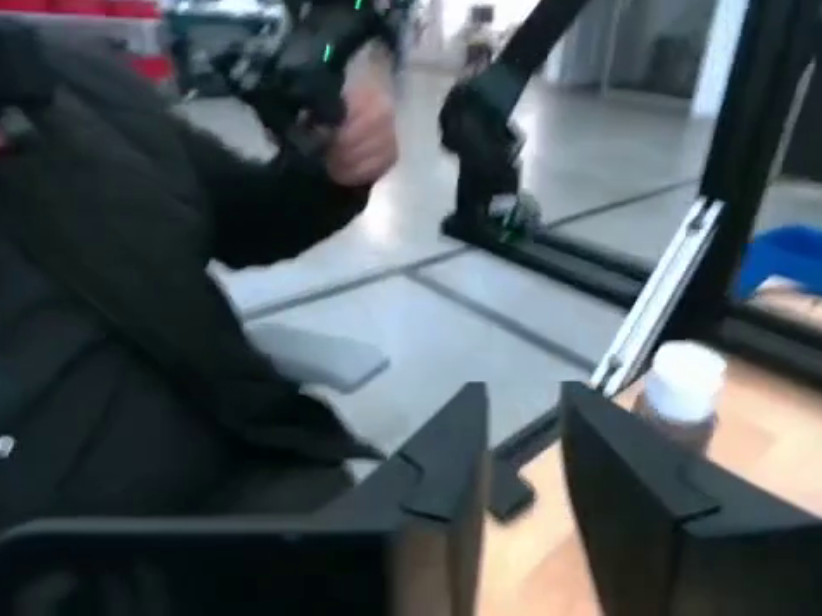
<question>If you want to line up with the white cap, is it a left or a right move?</question>
<answer>Right</answer>
<question>How far must I push the gripper forward so the fingertips line up with the white cap? In centimeters, please.</question>
<answer>9.9 centimeters</answer>
